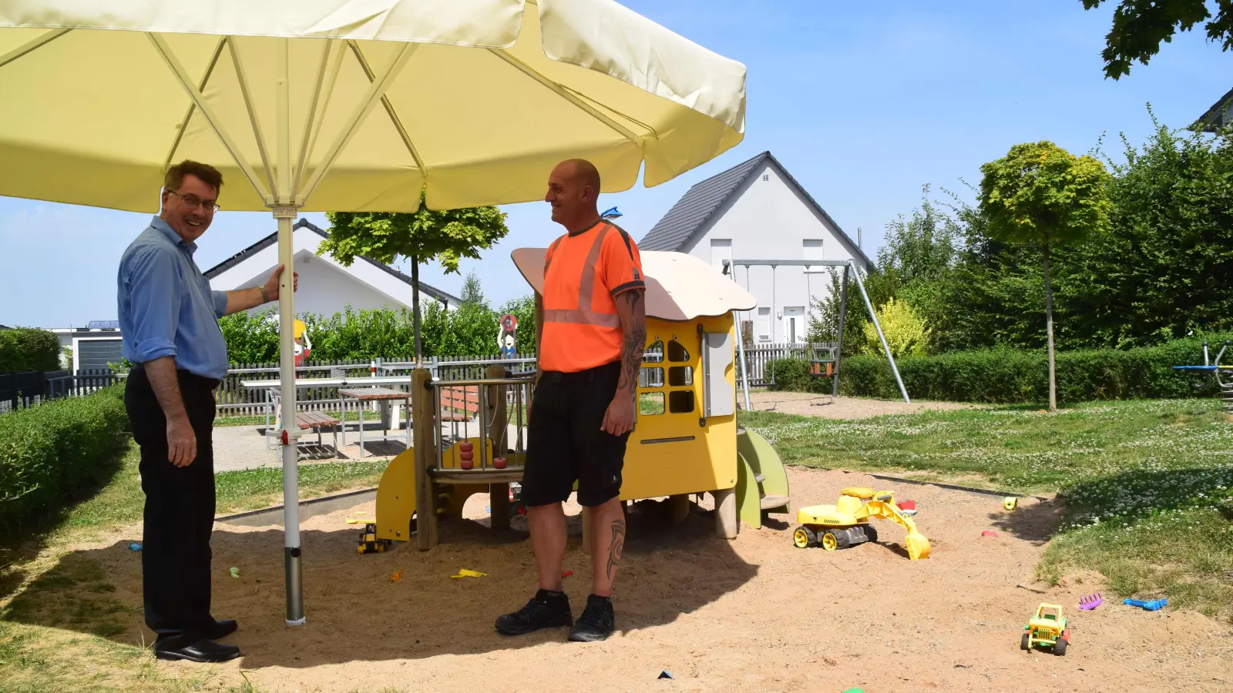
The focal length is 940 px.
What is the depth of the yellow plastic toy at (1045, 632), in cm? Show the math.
Opposite edges: (1055, 604), (1055, 654)
True size ≈ 19.0 cm
Size in pixels = 654 - 604 = 50 px
Distance from the camera = focal length * true size / size in pixels = 940 * 19.0 / 50 = 357.2 cm
